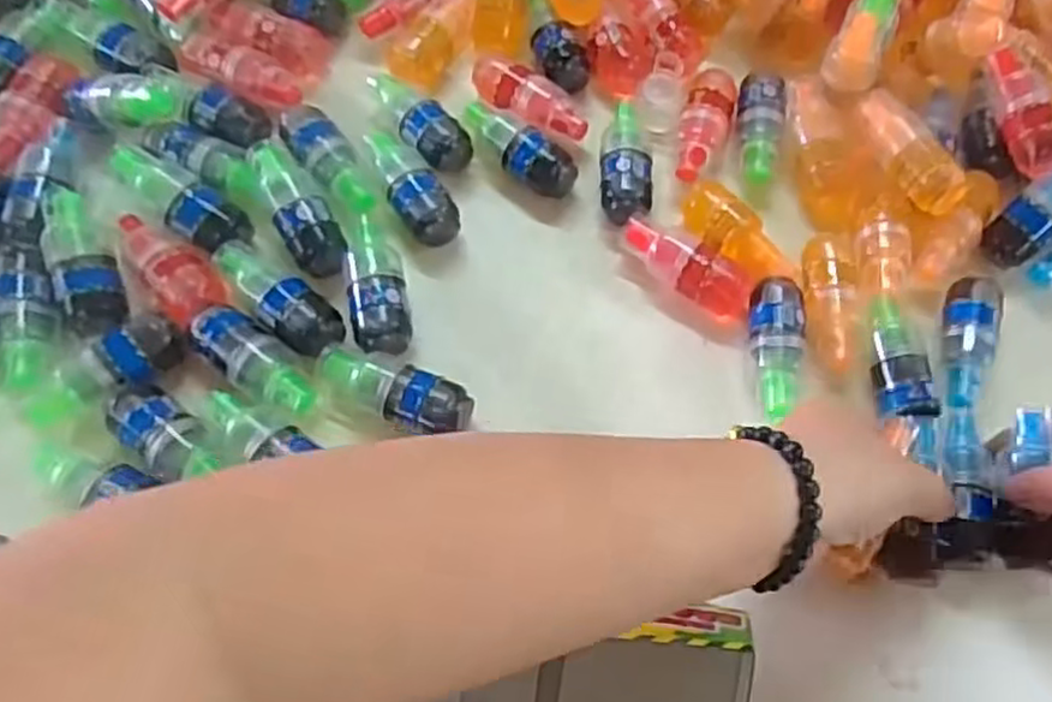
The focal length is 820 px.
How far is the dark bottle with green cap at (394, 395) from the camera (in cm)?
41.8
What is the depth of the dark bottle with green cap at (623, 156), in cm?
48.8
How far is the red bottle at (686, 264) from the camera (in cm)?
46.2
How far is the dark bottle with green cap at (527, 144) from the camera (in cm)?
48.6
